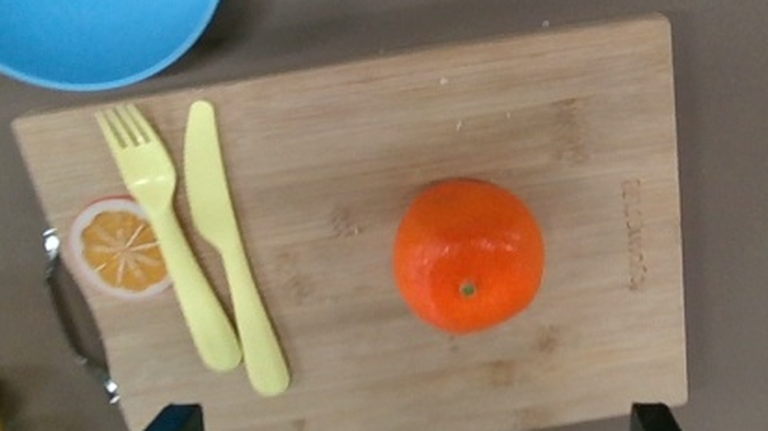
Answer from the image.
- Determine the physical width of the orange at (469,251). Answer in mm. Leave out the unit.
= 72
